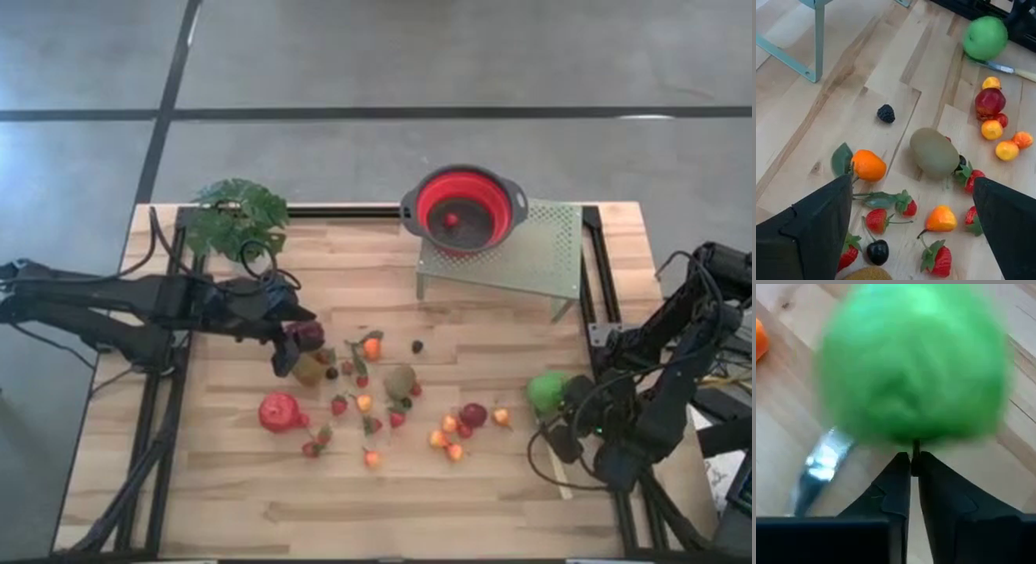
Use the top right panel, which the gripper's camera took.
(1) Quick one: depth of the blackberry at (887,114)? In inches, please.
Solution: 14.1 inches
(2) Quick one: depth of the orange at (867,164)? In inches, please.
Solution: 11.2 inches
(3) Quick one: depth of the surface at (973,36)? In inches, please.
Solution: 19.0 inches
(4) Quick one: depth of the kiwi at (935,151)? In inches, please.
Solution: 12.6 inches
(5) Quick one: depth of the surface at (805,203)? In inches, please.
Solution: 3.0 inches
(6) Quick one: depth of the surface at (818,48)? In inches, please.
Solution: 13.2 inches
